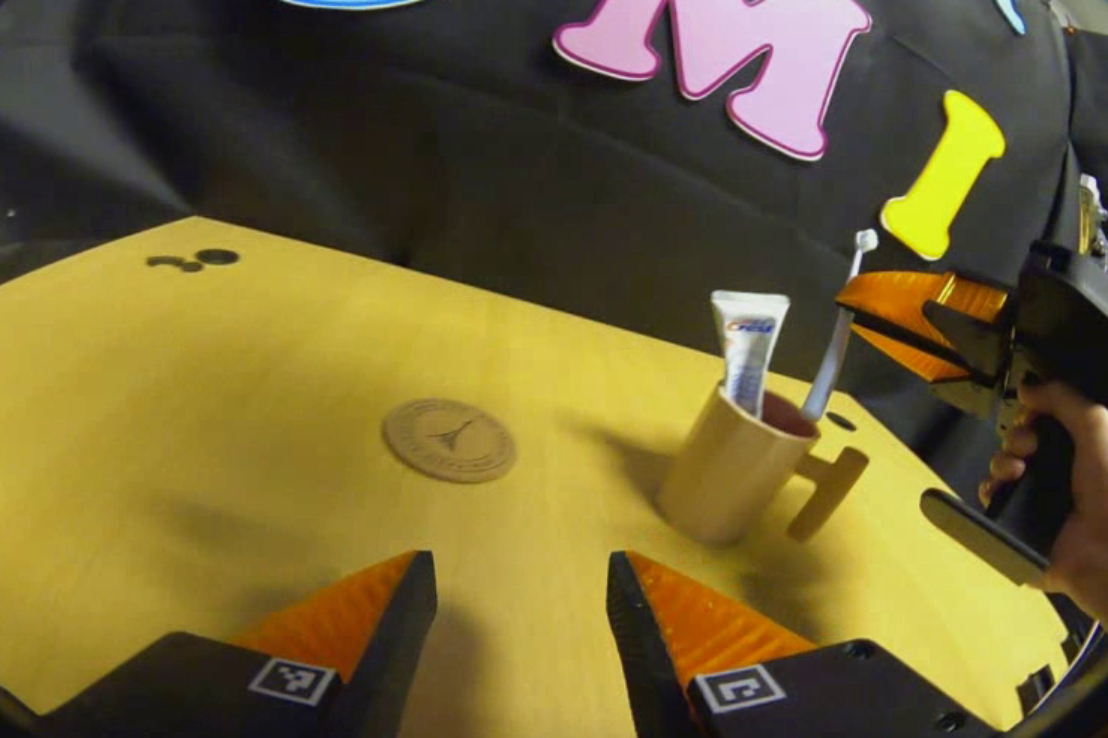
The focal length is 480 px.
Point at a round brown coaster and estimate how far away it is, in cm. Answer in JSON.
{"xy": [449, 440], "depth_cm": 30.9}
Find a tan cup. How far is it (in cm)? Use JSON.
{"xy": [726, 483], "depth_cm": 25.9}
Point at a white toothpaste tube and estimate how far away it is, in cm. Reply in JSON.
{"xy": [747, 342], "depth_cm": 27.9}
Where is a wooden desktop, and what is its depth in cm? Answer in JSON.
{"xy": [144, 456], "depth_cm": 18.9}
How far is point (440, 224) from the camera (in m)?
0.560
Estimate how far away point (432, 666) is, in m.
0.152
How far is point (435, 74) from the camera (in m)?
0.435
